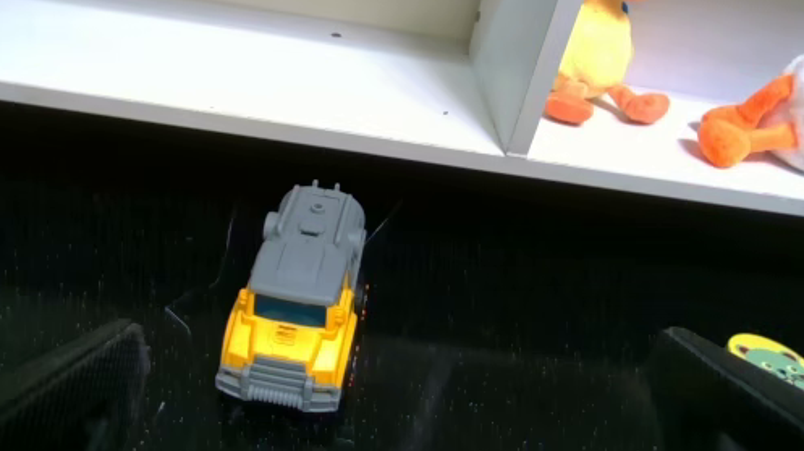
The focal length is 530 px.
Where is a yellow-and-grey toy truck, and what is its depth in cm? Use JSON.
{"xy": [295, 314], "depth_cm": 24.2}
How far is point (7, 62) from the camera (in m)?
0.298
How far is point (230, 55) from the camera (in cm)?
35.6
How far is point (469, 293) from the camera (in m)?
0.334
